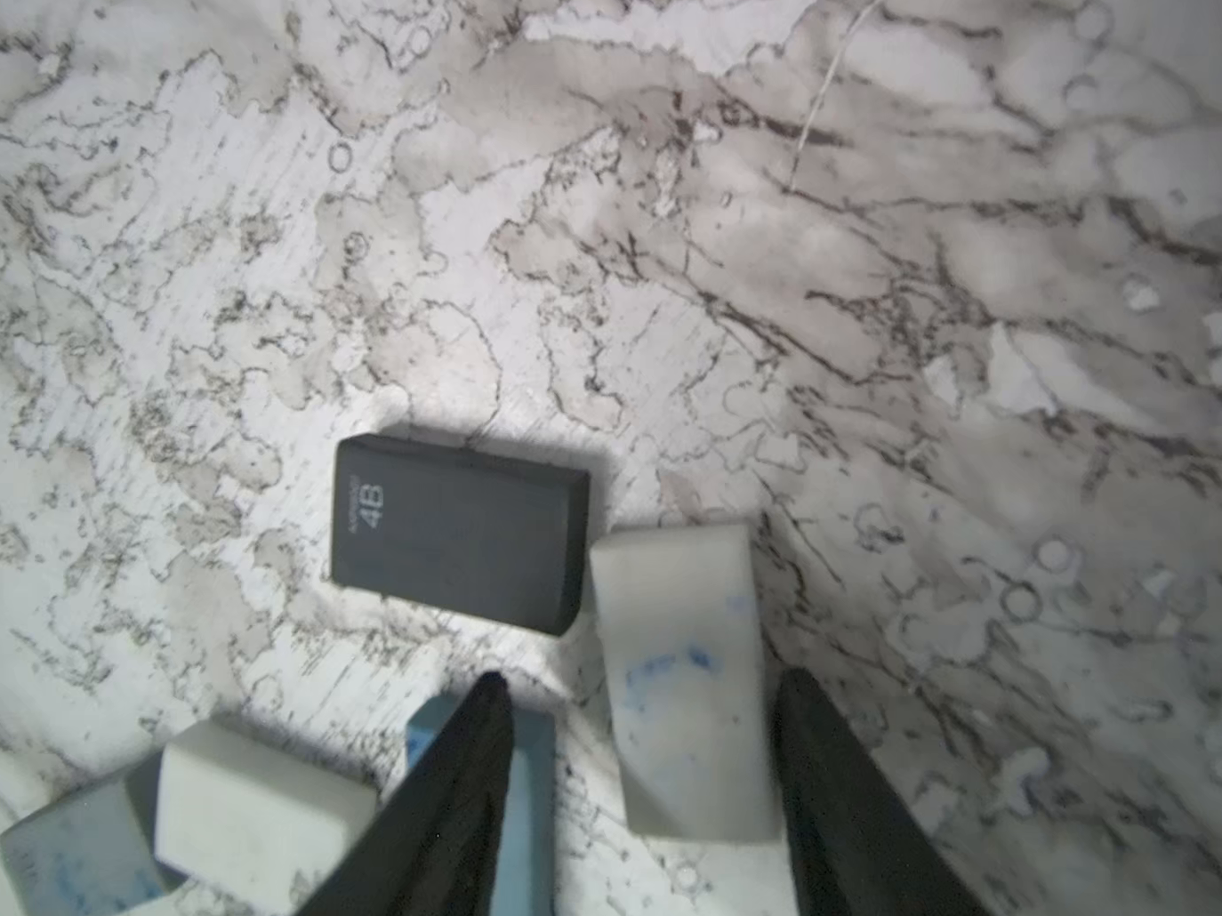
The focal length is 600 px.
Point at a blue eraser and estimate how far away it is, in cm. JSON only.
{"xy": [522, 810], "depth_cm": 10.2}
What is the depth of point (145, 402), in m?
0.13
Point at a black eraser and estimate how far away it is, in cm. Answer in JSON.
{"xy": [457, 529], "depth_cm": 10.2}
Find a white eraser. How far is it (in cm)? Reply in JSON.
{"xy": [677, 592], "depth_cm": 9.2}
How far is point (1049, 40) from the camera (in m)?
0.09
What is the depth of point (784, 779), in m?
0.09
